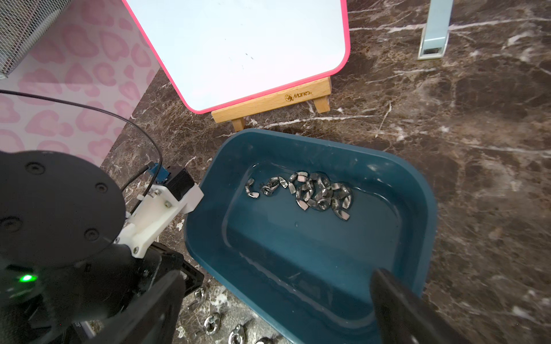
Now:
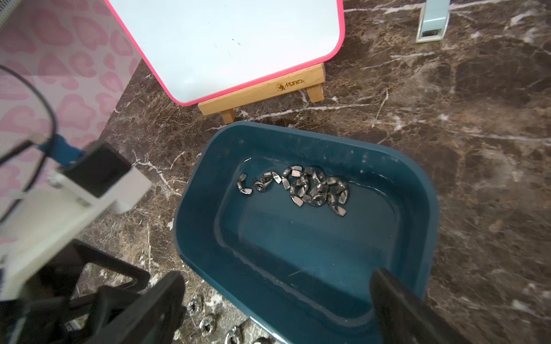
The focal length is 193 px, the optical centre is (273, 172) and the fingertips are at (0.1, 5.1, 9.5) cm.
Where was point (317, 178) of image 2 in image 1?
[321, 184]
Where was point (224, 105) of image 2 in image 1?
[235, 113]
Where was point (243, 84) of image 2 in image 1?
[254, 94]
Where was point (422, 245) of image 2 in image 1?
[421, 246]
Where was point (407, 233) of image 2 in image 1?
[408, 238]
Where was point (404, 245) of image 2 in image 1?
[405, 250]
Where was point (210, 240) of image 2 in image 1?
[218, 241]
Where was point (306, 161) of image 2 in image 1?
[312, 167]
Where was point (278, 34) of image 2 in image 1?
[288, 50]
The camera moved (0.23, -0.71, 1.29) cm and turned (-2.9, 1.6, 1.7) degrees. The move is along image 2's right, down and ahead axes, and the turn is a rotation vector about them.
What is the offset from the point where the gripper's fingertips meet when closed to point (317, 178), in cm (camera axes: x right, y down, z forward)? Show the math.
Match in image 1: (321, 184)
Lens distortion: small
With the camera's turn undone = (321, 184) rotated by (2.9, -1.6, -1.7) degrees = (315, 173)
Disparity in y = 173 − 178 = -5 px, too small to triangulate
Estimated depth ≈ 22.8 cm
Right of the camera = (x − centre x) × depth / focal length = (317 − 273) × 22.8 / 193 = 5.2 cm
Down from the camera = (y − centre y) × depth / focal length = (178 − 172) × 22.8 / 193 = 0.7 cm
Offset = (right, down, depth) − fingertips = (5.2, 0.7, 22.8) − (0.1, 5.1, 9.5) = (5.1, -4.4, 13.3) cm
Between the fingers? no
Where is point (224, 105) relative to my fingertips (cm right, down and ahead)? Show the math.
Match in image 1: (235, 113)
Lens distortion: small
With the camera's turn undone = (235, 113) rotated by (2.9, -1.6, -1.7) degrees = (227, 103)
Disparity in x = 227 − 224 = 3 px, too small to triangulate
Estimated depth ≈ 28.9 cm
Right of the camera ≈ -7.3 cm
Down from the camera ≈ -9.4 cm
Offset = (right, down, depth) − fingertips = (-7.3, -9.4, 28.9) − (0.1, 5.1, 9.5) = (-7.4, -14.5, 19.4) cm
Between the fingers? no
